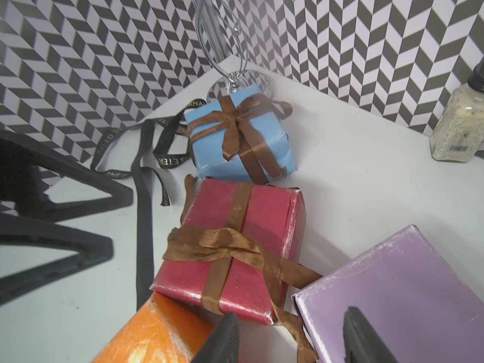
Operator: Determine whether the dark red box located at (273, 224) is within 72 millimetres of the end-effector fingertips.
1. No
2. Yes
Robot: 1
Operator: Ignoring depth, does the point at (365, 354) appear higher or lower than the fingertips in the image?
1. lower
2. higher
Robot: 1
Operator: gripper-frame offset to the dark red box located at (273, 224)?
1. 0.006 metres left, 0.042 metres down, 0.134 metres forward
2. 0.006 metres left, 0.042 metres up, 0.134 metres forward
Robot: 1
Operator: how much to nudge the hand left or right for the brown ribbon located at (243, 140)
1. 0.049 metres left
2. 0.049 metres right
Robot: 1
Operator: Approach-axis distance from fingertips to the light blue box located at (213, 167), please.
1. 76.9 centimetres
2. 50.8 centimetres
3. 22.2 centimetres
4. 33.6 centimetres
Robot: 3
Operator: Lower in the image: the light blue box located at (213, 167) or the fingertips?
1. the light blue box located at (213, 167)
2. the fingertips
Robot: 2
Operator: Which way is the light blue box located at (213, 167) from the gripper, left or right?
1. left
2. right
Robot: 1
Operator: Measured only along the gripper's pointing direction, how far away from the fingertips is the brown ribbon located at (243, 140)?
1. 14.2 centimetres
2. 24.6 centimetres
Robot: 2
